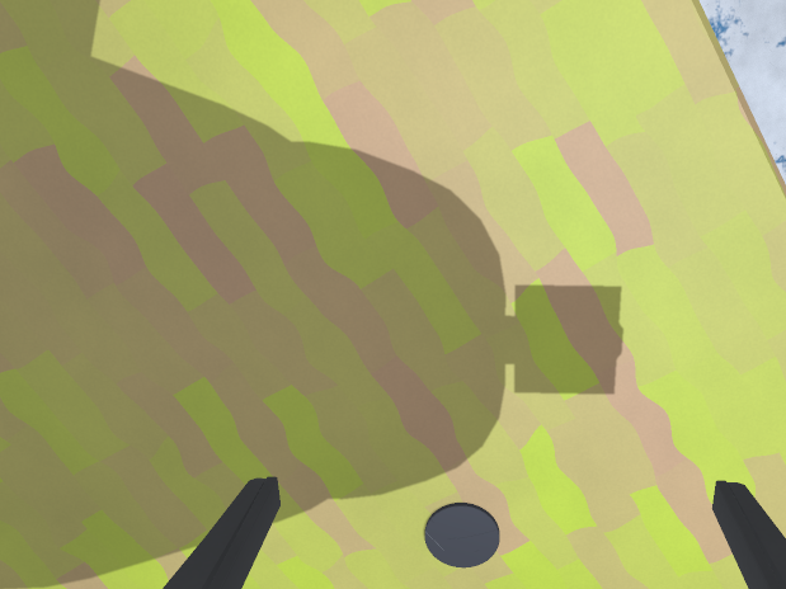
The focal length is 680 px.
For alignment with the coin, the direction of travel is left.
The sideways correction needed to align the end effector with the surface at column 239, row 185 is 69mm to the left.
The left/right displacement of the surface at column 721, row 584 relative to the tool tip is 73mm to the right.
Counting only the direction the gripper points, the coin is ahead of the jaw tips by 67mm.
